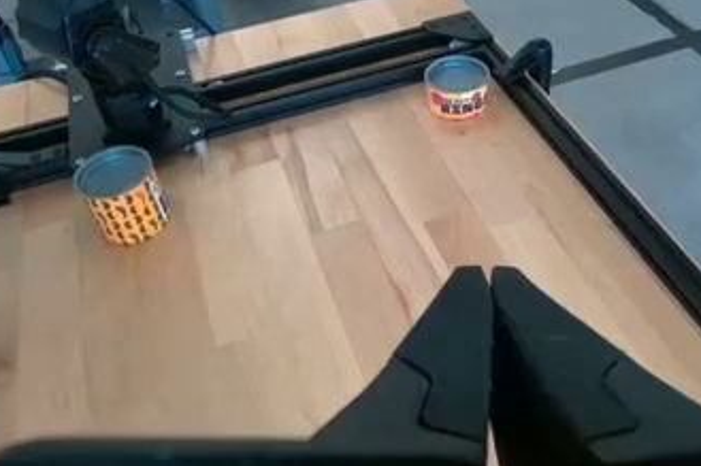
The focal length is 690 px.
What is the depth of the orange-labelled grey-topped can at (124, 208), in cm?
59.4
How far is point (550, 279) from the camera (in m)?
0.544
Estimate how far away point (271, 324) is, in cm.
52.9
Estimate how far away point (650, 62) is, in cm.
222.1
